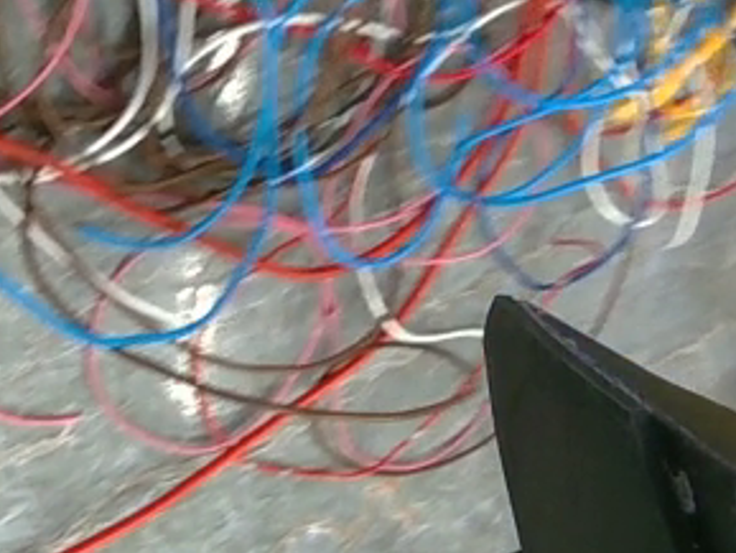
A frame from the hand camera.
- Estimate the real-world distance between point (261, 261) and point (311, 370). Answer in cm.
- roughly 4.7 centimetres
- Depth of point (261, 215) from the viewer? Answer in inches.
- roughly 10.1 inches
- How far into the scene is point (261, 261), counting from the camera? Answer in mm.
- roughly 261 millimetres
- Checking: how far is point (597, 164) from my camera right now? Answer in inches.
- roughly 14.0 inches
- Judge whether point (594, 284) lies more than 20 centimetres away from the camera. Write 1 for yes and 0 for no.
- 1
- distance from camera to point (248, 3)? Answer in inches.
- roughly 9.4 inches
